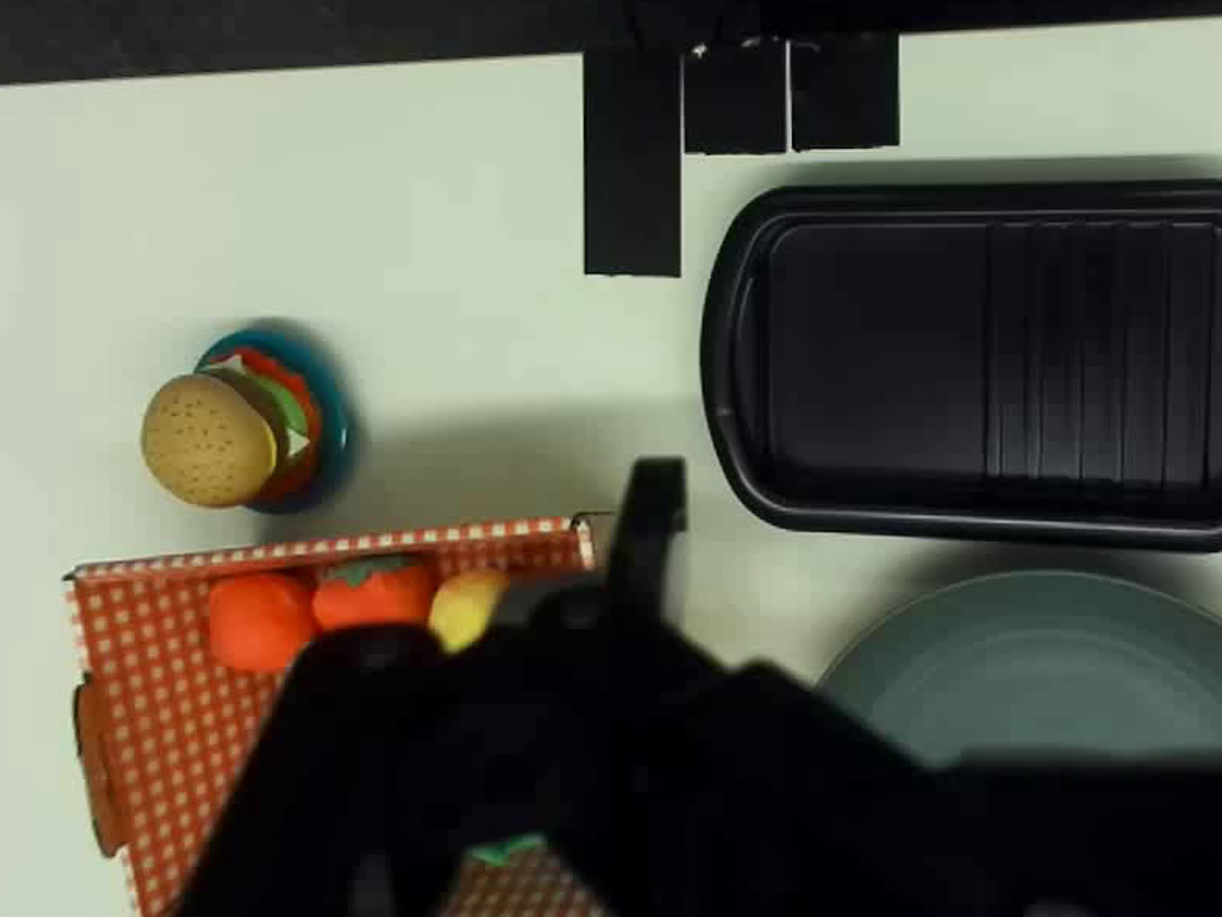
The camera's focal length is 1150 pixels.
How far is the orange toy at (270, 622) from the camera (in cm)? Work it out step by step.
True span: about 5.4 cm
Edge pixels: (208, 622), (315, 622)
Span in the image = 315 - 208 = 107 px
Depth = focal length * true span / span in the image = 1150 * 5.4 / 107 = 58.0 cm
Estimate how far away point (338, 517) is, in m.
0.608
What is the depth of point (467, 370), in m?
0.580
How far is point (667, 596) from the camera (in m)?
0.132
